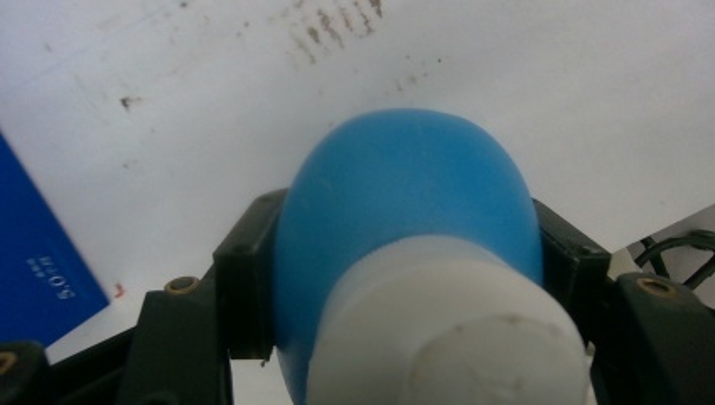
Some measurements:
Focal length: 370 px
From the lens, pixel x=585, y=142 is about 10.3 in away.
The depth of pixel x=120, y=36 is 9.4 in.
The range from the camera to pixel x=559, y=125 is 10.2 in.
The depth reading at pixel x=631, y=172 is 10.5 in.
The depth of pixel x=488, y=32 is 9.7 in.
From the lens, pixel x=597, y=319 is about 3.1 in away.
